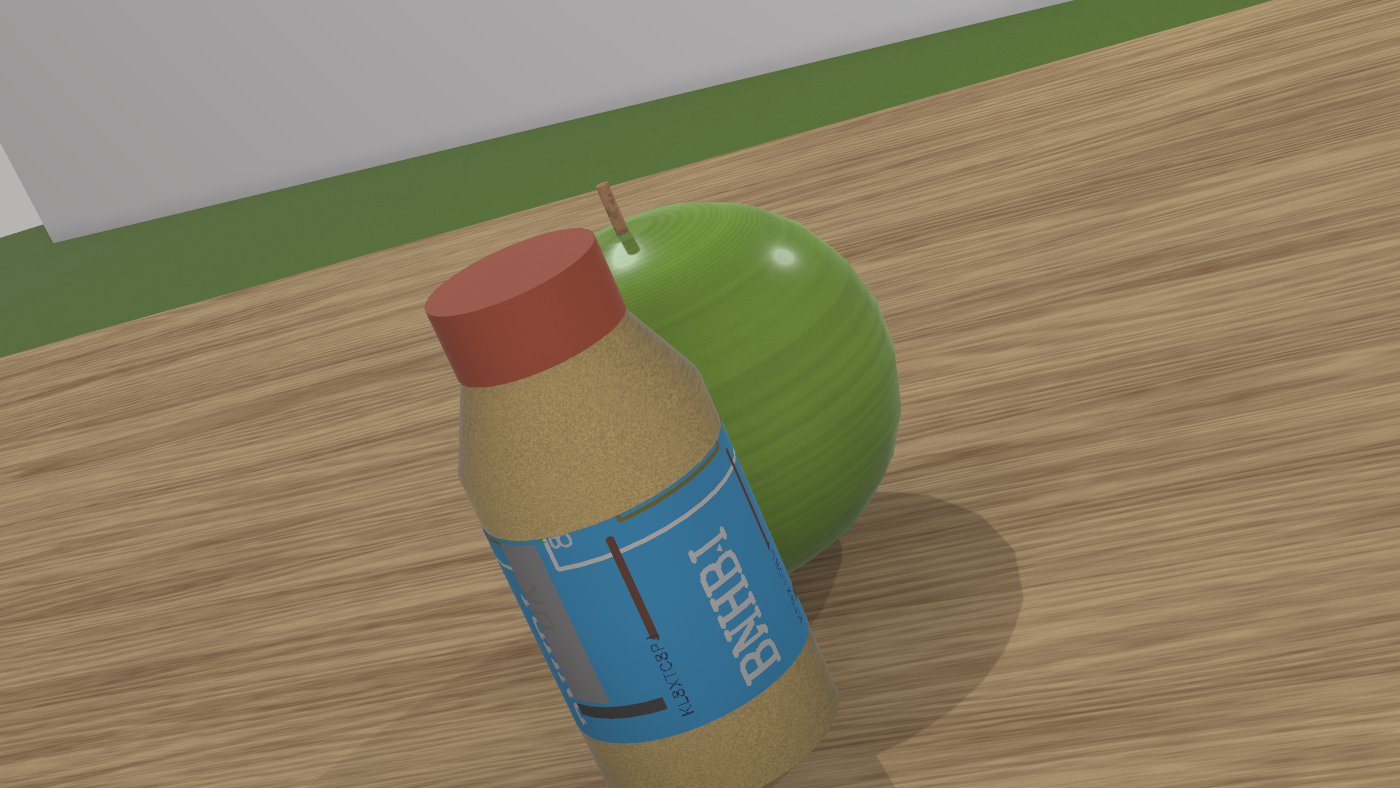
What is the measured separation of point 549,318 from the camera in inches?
14.45

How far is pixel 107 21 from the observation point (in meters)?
5.694

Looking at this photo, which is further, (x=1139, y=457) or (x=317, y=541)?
(x=317, y=541)

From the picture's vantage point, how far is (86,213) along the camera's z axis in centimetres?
608.9

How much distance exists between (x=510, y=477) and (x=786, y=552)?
0.262ft

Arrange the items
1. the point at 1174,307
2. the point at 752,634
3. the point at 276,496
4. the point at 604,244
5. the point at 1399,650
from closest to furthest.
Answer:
the point at 1399,650 < the point at 752,634 < the point at 604,244 < the point at 1174,307 < the point at 276,496

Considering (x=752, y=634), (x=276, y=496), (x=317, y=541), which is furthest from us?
(x=276, y=496)

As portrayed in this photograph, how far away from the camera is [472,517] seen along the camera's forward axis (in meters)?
0.553

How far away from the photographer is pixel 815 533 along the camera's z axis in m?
0.436

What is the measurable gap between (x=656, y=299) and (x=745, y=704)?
79 mm

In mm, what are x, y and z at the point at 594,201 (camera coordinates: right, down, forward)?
(-34, -63, 766)

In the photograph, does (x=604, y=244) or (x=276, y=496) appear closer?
(x=604, y=244)

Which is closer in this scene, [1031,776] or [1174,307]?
[1031,776]

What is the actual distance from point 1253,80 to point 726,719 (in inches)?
11.94

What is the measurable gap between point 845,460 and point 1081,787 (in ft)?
0.315

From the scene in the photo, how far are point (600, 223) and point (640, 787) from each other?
14.44 inches

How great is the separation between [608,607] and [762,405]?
2.34 inches

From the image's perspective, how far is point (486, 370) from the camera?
1.217 ft

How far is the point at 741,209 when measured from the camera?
44.7 centimetres

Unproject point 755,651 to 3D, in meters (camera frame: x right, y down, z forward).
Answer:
(0.009, 0.042, 0.386)

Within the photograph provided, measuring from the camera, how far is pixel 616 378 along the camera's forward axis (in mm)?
372

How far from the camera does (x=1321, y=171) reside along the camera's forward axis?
54.0cm

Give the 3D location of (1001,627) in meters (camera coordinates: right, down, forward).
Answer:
(0.052, 0.041, 0.407)
